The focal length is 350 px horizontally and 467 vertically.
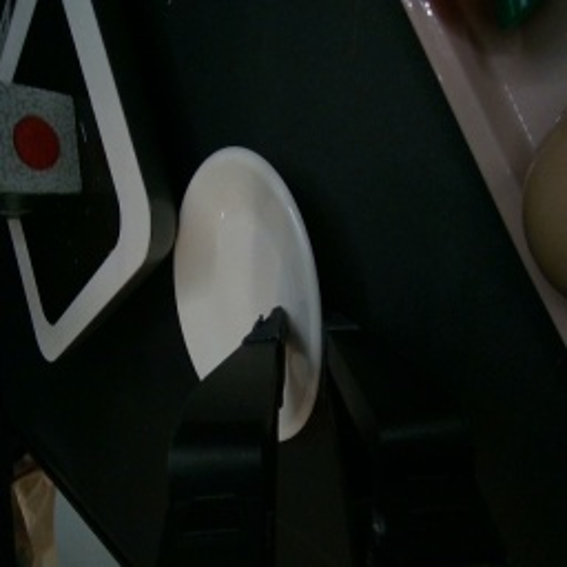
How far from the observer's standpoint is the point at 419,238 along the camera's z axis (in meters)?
0.119

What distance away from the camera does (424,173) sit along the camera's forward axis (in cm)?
11.6

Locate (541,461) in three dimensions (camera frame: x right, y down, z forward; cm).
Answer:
(7.7, 4.1, 10.4)

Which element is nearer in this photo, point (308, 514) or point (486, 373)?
point (486, 373)

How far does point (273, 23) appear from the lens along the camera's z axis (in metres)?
0.144

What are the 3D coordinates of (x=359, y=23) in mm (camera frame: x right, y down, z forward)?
(27, -69, 123)

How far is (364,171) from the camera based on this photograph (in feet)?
0.419

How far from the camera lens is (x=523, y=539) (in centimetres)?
10.8

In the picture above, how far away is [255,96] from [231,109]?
0.59 inches

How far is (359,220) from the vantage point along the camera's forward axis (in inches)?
5.14

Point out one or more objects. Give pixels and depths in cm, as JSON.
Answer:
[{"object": "small plate", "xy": [222, 258], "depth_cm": 16.5}]

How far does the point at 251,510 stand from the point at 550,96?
0.110 metres

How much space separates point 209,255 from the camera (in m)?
0.168

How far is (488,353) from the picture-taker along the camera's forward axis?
0.109m

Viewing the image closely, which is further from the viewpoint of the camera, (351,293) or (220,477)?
(351,293)

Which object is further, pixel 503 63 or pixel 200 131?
pixel 200 131

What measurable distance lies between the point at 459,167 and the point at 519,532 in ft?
0.291
